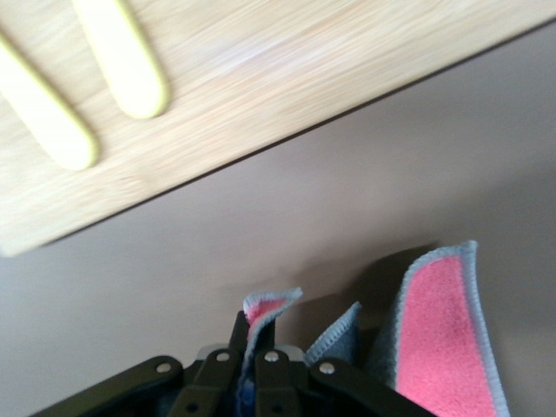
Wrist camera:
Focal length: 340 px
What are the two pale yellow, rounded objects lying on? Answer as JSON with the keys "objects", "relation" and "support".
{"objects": "two pale yellow rounded objects", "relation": "on", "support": "light wooden board"}
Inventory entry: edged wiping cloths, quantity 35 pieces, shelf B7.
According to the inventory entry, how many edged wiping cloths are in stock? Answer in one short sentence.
There are 35 pieces in stock.
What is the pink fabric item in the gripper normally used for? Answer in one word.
Cleaning
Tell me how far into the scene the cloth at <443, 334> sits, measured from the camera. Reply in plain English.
The camera sees the cloth at <443, 334> at a depth of 15.4 centimetres.
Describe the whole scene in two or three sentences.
A black gripper at the bottom of the view is holding a pink cloth with a blue-grey stitched border above a plain grey surface. At the top left is a light wooden board with two pale yellow, rounded handle-like objects on it.
